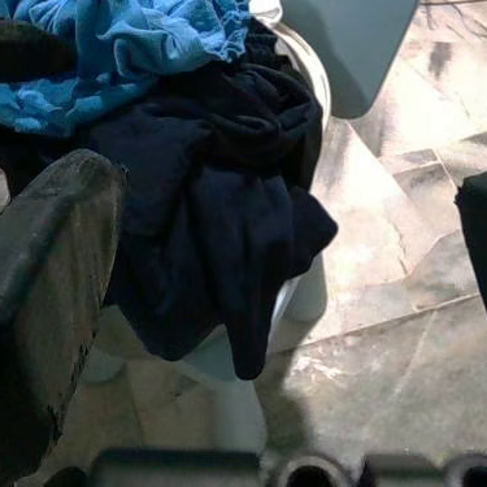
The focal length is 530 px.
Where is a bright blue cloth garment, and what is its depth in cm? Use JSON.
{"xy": [147, 13], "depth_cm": 31.6}
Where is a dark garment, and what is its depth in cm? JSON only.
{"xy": [222, 220], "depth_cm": 30.5}
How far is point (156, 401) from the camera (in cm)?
86.4
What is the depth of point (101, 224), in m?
0.088
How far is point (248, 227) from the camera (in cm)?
31.4
